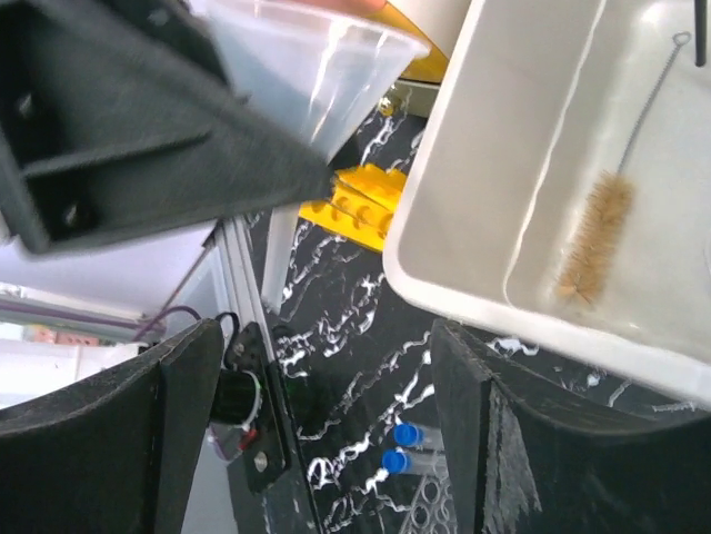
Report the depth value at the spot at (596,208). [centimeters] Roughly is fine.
33

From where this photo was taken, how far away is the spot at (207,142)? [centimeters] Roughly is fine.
13

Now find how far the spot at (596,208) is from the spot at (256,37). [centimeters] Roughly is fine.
28

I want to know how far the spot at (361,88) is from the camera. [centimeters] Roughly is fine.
14

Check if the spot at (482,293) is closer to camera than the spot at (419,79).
yes

